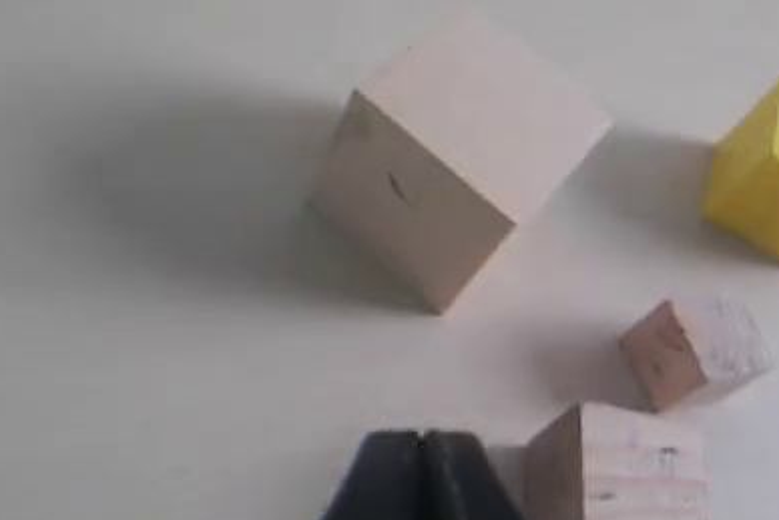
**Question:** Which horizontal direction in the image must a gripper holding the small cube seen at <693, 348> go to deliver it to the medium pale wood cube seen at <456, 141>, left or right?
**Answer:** left

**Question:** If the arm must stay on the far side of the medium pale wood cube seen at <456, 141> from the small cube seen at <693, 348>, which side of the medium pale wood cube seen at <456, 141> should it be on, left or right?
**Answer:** left

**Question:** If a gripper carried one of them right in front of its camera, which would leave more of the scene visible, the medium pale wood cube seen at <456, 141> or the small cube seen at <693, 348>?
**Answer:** the small cube

